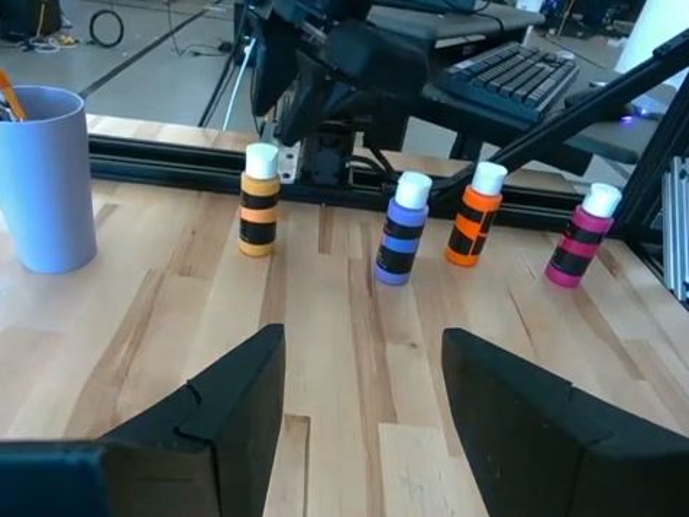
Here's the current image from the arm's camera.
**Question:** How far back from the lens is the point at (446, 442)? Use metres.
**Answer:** Close to 0.300m.

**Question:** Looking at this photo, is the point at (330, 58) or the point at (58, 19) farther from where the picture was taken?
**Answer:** That would be the point at (58, 19).

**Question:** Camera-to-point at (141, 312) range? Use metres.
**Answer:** It's roughly 0.350m from the lens.

